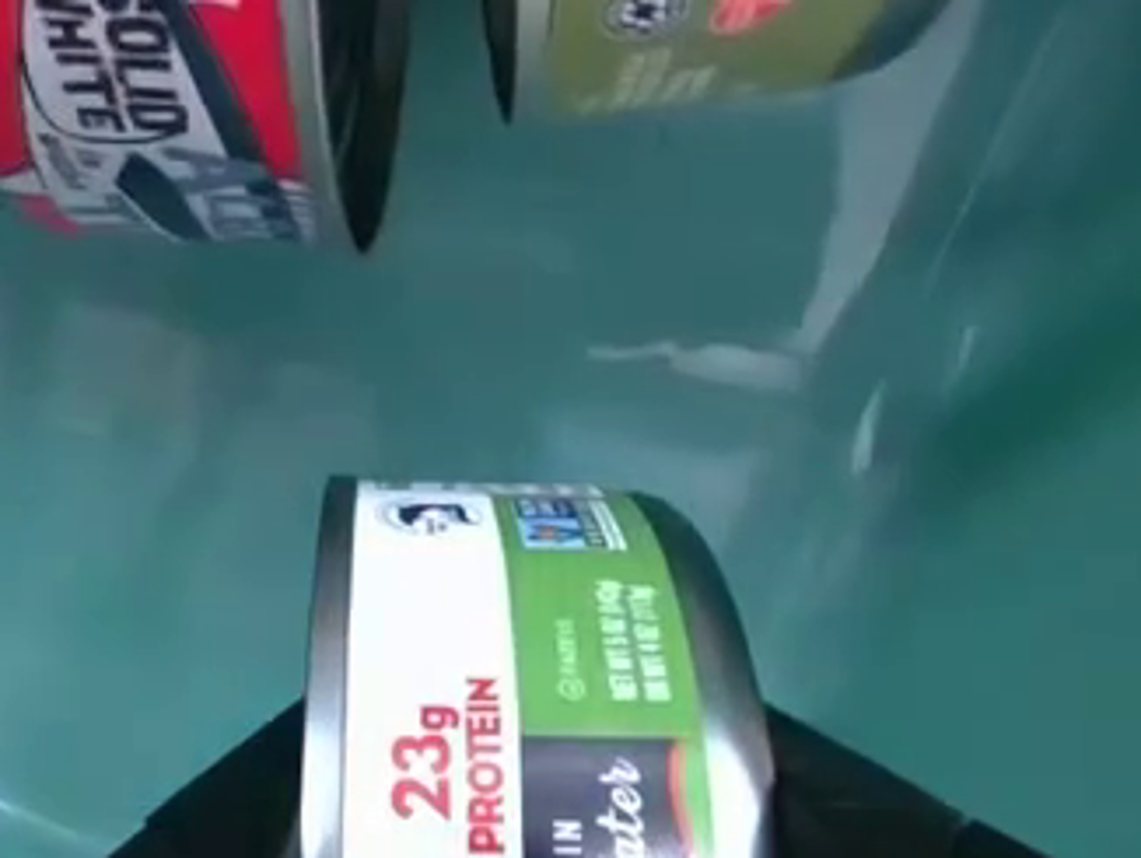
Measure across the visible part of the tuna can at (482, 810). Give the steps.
Real span ≈ 3.0 cm
Edge pixels: (302, 810), (761, 810)
Apparent span = 761 - 302 = 459 px
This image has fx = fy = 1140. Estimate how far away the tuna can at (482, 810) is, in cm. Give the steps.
Distance from the camera = focal length × real span / apparent span = 1140 × 3.0 / 459 = 7.5 cm
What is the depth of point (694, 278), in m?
0.172
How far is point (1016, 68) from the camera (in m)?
0.160
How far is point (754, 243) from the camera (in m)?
0.170
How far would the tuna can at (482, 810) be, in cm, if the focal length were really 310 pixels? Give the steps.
Distance from the camera = focal length × real span / apparent span = 310 × 3.0 / 459 = 2.0 cm
